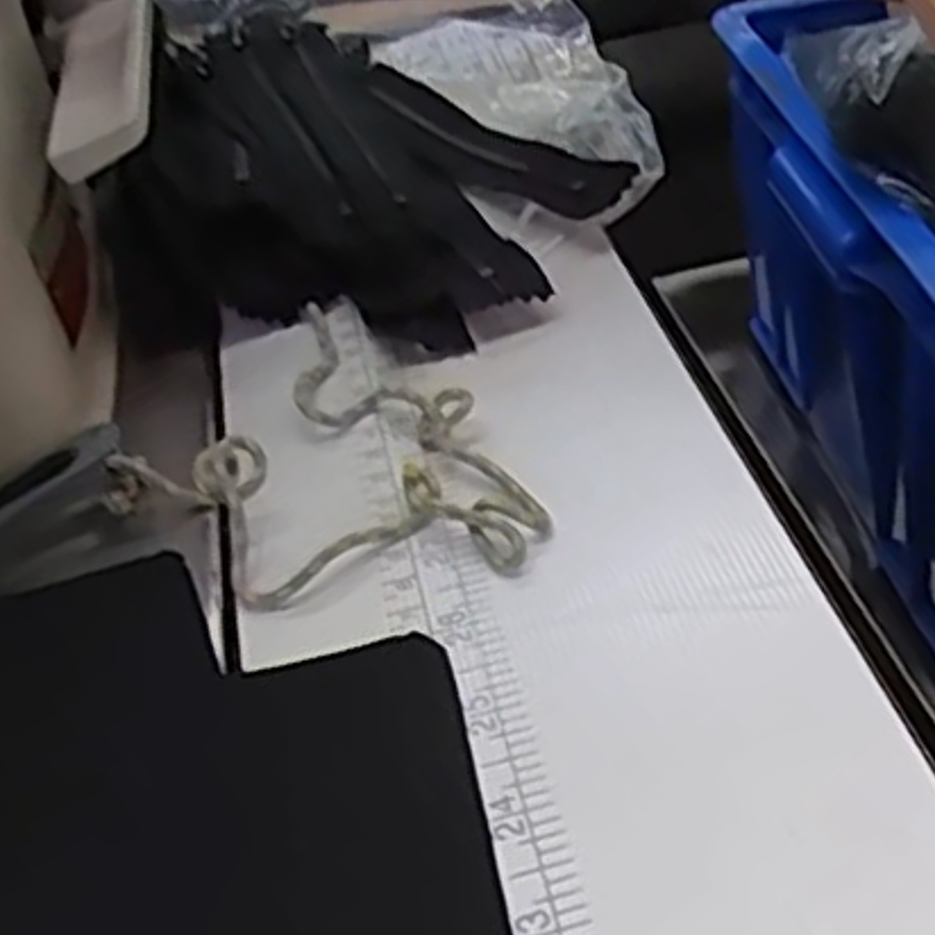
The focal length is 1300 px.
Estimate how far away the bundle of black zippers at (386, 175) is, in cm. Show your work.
Opposite edges: (109, 175), (637, 175)
Real size ≈ 17.6 cm
Size in pixels = 637 − 109 = 528 px
Depth = focal length × real size ÷ size in pixels = 1300 × 17.6 ÷ 528 = 43.3 cm
